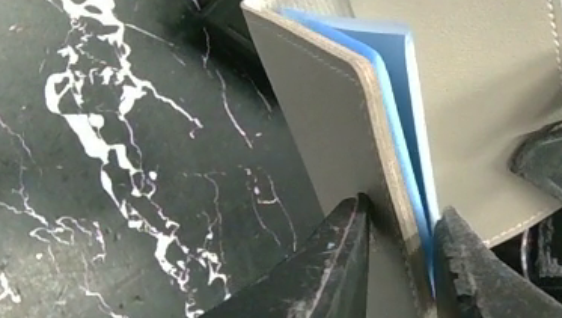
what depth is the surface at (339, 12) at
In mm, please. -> 174 mm
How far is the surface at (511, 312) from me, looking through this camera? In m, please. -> 0.080 m
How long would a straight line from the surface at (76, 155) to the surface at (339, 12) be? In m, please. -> 0.222 m
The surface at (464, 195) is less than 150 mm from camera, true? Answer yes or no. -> no
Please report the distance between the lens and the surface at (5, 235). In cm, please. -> 33.5 cm
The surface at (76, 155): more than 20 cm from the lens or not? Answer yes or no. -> yes
